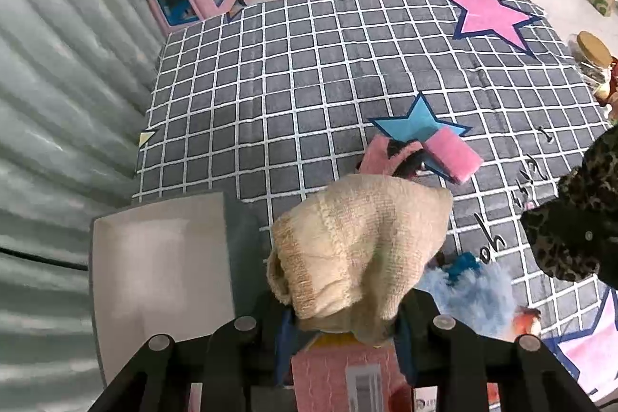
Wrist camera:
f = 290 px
The true width of the beige knit sock is 2.0 inches.
The direct distance between the beige knit sock at x=355, y=246 and the checked star rug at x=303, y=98 works out to 13.3 inches.
Of the pair the beige knit sock and the grey bin, the one farther out is the grey bin.
